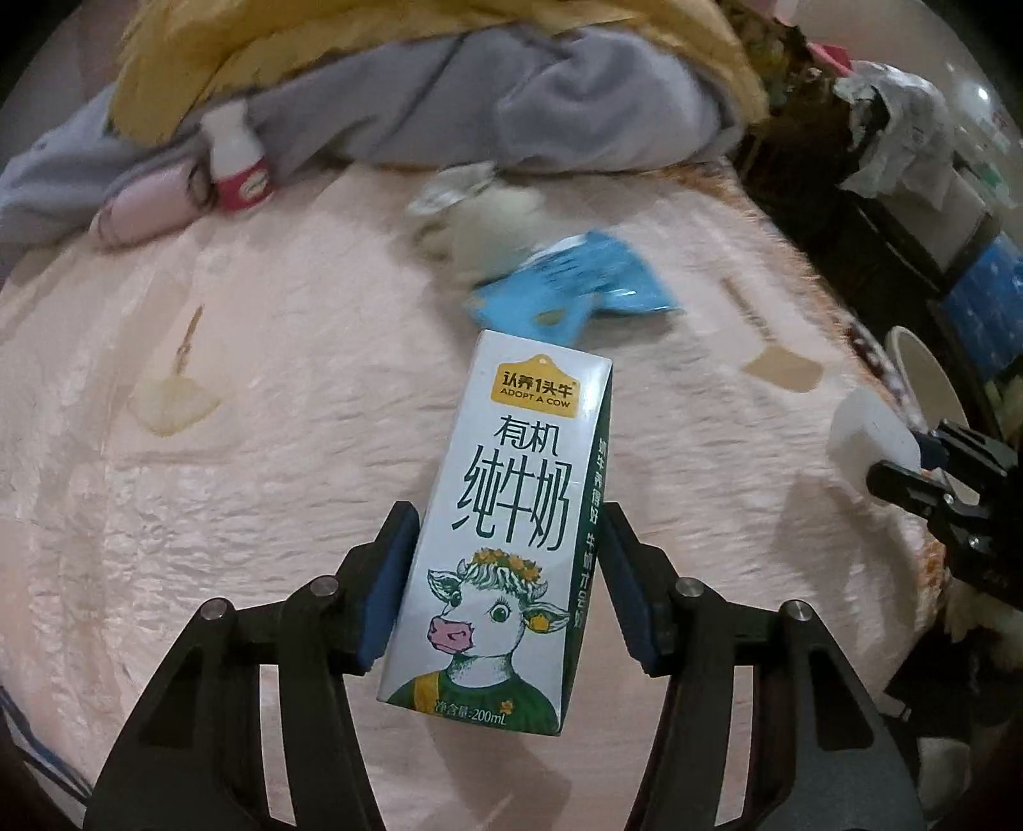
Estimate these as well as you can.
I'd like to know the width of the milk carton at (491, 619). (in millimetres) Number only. 45
